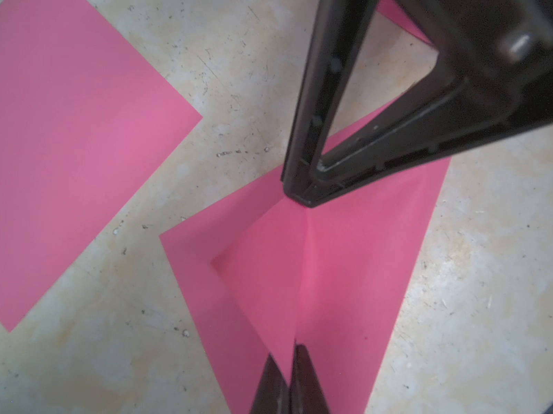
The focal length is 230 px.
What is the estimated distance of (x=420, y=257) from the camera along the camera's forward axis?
13.0cm

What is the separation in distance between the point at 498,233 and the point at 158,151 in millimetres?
208

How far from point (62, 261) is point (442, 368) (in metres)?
0.23

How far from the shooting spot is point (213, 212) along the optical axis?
0.474ft

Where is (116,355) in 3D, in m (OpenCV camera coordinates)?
(-0.097, 0.085, 0.139)

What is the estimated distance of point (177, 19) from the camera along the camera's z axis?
0.17m

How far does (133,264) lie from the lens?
0.476ft

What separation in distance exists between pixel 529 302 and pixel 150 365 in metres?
0.22

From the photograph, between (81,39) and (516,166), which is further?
(81,39)

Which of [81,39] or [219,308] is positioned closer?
[219,308]

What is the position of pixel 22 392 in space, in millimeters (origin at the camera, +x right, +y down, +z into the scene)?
(-159, 108, 141)

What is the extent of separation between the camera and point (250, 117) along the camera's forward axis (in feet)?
0.49

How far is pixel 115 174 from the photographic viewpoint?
154 millimetres

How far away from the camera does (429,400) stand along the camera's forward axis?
12.0cm

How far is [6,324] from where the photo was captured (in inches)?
5.83

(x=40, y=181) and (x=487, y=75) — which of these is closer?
(x=487, y=75)

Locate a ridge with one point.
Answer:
(298, 270)
